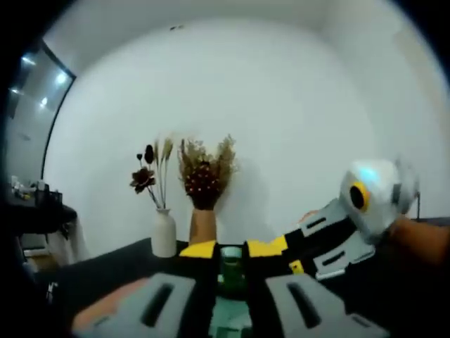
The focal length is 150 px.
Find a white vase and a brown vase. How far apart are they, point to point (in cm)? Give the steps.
White vase: at (164, 233), depth: about 33.6 cm
Brown vase: at (203, 226), depth: about 36.2 cm
Difference in the image plane: about 10.5 cm
Depth difference = 36.2 - 33.6 = 2.6 cm
Distance = sqrt(difference in the image plane^2 + depth difference^2) = sqrt(10.5^2 + 2.6^2) = 10.8 cm
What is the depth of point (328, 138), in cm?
54.7
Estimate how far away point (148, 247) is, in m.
0.366
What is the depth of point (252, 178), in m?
0.528
